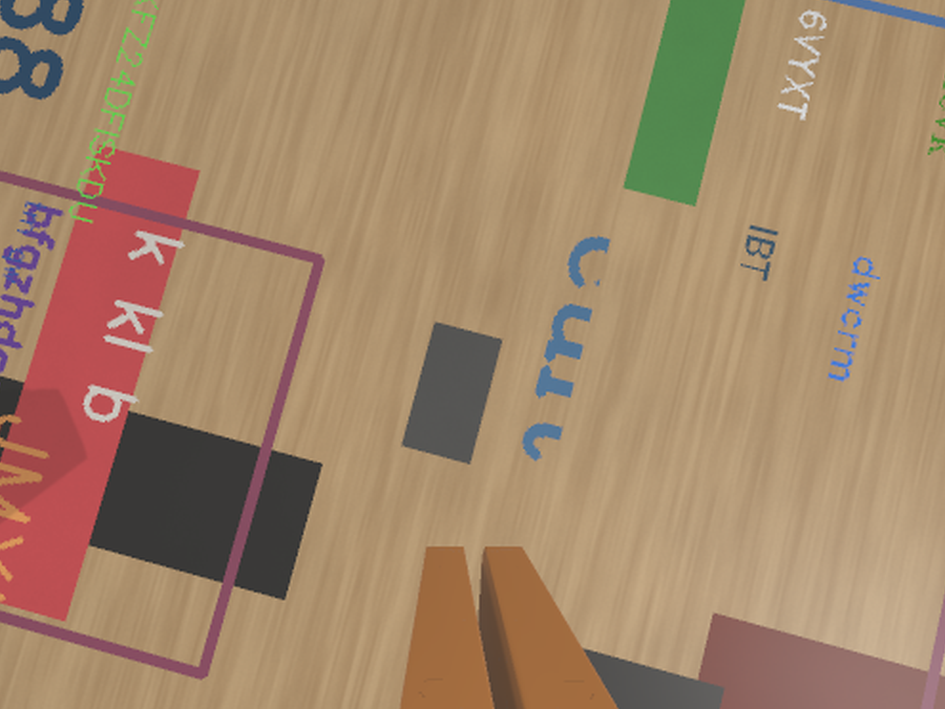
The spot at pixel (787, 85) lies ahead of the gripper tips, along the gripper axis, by 6 in.
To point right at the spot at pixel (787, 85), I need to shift 4 in to the right and 2 in up.
